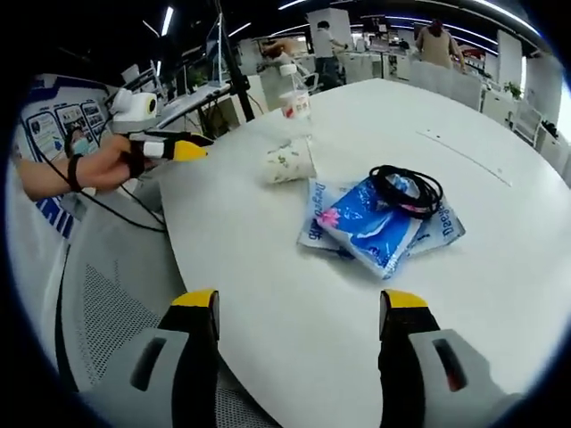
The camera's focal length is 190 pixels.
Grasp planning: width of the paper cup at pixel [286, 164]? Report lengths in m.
0.073 m.
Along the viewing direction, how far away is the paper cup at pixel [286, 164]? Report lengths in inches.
10.8 in.
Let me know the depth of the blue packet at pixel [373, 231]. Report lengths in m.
0.186 m.
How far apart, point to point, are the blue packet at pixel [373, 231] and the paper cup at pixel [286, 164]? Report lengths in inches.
6.2 in.
